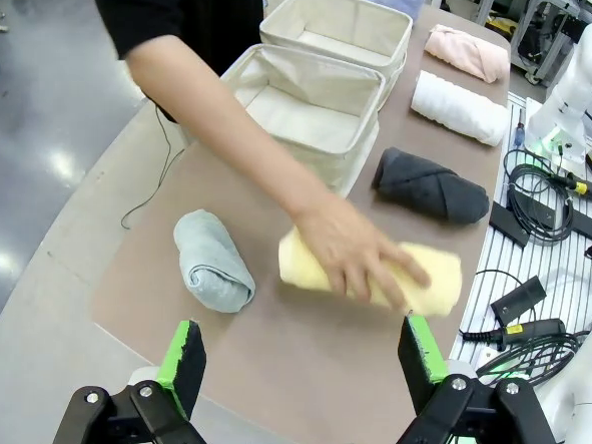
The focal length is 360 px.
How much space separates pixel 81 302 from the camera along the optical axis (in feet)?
4.757

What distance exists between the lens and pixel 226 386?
1.671 ft

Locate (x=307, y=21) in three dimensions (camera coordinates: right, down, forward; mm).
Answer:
(29, -508, 825)

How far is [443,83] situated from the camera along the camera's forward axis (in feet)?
2.227

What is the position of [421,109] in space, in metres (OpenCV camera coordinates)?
(0.261, -0.234, 0.702)

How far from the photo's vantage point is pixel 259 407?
0.496 m

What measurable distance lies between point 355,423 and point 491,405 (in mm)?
472

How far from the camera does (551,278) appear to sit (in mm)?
724

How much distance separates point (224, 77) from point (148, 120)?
4.864 feet

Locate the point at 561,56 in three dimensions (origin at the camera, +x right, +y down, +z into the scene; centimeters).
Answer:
(184.3, -115.7, 184.4)

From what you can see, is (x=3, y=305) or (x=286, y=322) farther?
(x=3, y=305)

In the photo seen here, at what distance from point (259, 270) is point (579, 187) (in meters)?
0.891

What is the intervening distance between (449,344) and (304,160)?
1.252 feet

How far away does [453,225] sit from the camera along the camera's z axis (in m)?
0.624

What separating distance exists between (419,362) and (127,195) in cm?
182.6

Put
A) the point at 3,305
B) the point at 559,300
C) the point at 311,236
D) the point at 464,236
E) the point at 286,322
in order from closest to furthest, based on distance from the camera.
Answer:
1. the point at 311,236
2. the point at 286,322
3. the point at 464,236
4. the point at 559,300
5. the point at 3,305

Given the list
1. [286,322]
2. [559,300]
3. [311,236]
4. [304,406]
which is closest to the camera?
[311,236]

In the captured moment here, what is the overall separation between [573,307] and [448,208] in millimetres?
500

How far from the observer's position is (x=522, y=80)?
2.116m

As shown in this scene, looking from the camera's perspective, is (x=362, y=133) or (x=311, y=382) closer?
(x=311, y=382)

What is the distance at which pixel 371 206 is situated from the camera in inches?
25.17

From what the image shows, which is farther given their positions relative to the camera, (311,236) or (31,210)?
(31,210)

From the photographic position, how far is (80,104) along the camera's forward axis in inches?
79.58
